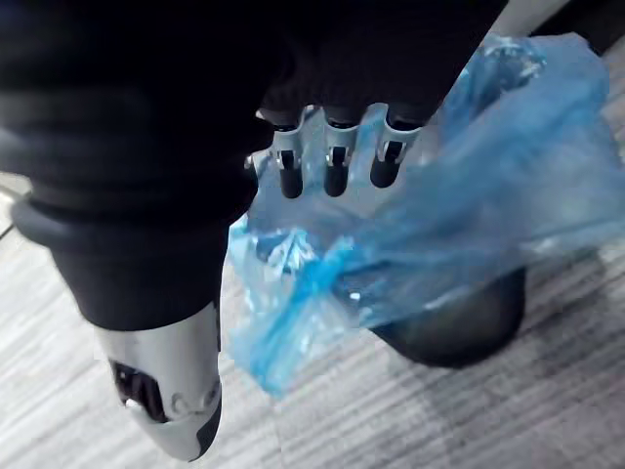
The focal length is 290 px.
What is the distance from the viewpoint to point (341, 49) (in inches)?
2.05

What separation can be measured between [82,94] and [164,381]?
3.33 inches

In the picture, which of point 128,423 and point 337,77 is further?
point 128,423

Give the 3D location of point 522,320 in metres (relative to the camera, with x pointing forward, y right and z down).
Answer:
(0.298, 0.220, 0.079)

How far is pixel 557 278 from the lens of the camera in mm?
306

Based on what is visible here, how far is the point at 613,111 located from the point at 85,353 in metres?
1.05

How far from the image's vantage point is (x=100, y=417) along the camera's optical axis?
0.54 m

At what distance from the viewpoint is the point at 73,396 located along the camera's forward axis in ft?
2.01

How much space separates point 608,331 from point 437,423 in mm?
173

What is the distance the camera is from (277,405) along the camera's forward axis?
37.4cm

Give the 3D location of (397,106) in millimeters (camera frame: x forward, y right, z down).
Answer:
(76, 24, -35)

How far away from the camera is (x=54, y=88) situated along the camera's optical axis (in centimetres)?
3.4

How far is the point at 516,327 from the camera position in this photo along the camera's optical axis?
0.30 metres

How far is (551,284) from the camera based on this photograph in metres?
0.30

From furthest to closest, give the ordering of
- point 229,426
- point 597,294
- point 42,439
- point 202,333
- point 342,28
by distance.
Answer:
point 42,439 → point 229,426 → point 597,294 → point 202,333 → point 342,28

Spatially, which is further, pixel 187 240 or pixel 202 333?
pixel 202 333

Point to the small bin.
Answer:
[459,326]

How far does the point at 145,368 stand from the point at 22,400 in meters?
0.95
